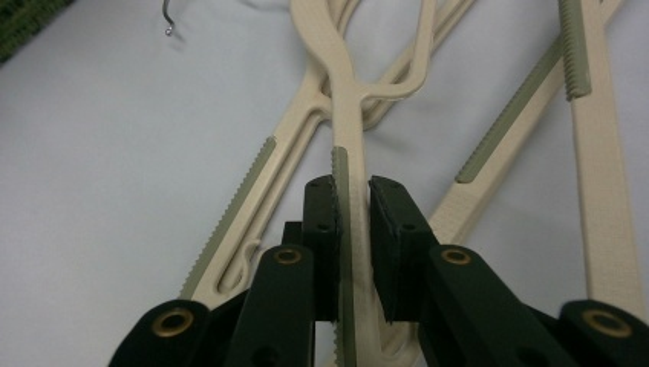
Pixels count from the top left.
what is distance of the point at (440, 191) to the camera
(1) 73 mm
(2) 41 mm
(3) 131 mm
(3)
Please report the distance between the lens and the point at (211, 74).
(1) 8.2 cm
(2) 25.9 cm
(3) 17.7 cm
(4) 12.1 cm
(3)
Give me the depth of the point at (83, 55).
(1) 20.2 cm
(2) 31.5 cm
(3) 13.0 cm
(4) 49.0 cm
(1)
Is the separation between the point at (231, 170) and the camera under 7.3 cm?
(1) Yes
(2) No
(2)
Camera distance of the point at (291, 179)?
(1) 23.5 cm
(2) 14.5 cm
(2)
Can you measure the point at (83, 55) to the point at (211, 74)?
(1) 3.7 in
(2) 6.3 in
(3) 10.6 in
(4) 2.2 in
(1)
